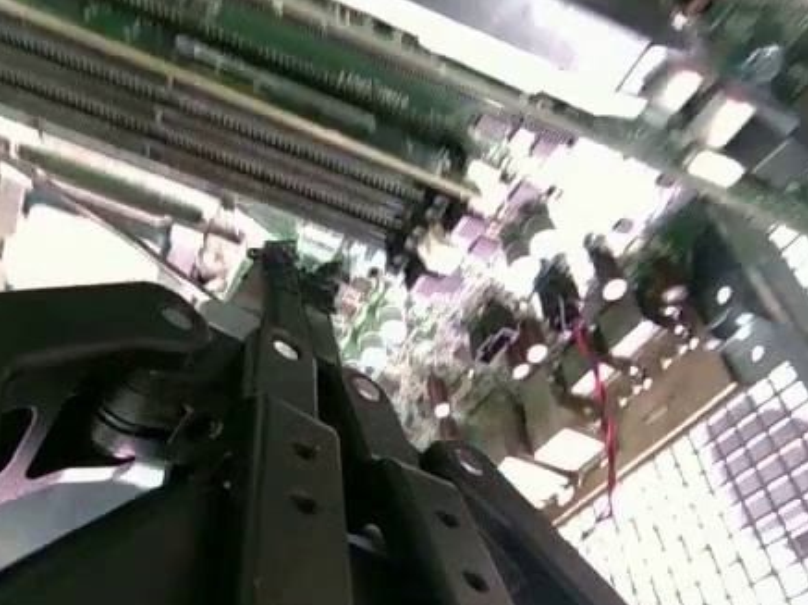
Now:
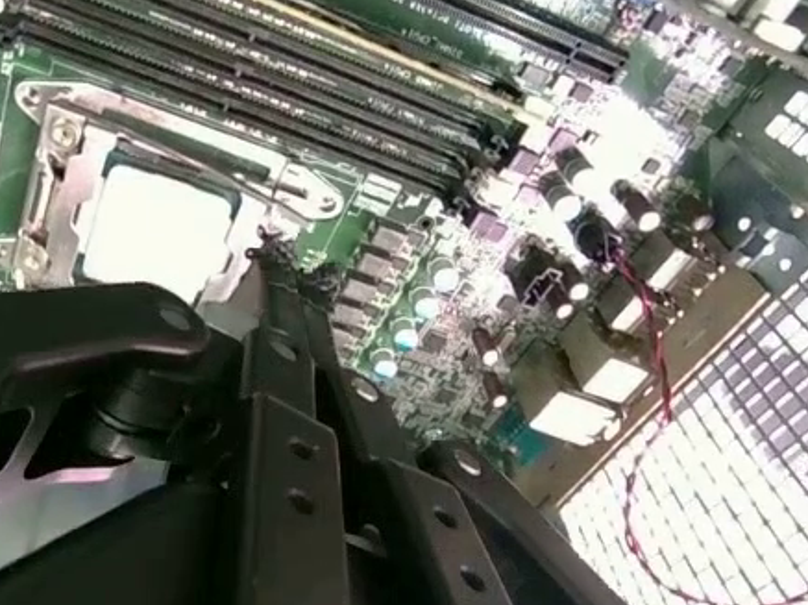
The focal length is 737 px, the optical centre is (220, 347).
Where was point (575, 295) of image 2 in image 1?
[533, 355]
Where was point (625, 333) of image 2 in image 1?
[586, 399]
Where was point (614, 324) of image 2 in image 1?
[574, 389]
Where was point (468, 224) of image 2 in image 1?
[410, 286]
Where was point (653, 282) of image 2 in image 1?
[617, 350]
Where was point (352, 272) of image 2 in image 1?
hidden
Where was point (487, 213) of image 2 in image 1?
[429, 276]
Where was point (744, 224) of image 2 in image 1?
[723, 296]
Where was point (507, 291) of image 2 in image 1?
[463, 342]
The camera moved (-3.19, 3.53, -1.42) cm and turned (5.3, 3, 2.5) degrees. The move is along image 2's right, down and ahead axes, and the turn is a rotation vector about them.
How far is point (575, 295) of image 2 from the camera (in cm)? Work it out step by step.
In image 1: (533, 355)
Lens distortion: small
Corrected for the turn = (533, 355) rotated by (-5.3, -3, -2.5) degrees = (491, 410)
Parallax in y = 410 - 295 = 115 px
Pixels from centre = 410 - 347 = 63 px
Depth = (focal length * move down - pixels from centre * move ahead) / parallax = (737 * 3.53 - 63 * (-1.42)) / 115 = (2601.61 - (-89.46)) / 115 = 2691.07 / 115 = 23.4 cm
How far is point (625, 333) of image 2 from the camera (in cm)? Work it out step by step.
In image 1: (586, 399)
Lens distortion: small
Corrected for the turn = (586, 399) rotated by (-5.3, -3, -2.5) degrees = (546, 451)
Parallax in y = 451 - 333 = 118 px
Pixels from centre = 451 - 347 = 104 px
Depth = (focal length * move down - pixels from centre * move ahead) / parallax = (737 * 3.53 - 104 * (-1.42)) / 118 = (2601.61 - (-147.68)) / 118 = 2749.29 / 118 = 23.3 cm
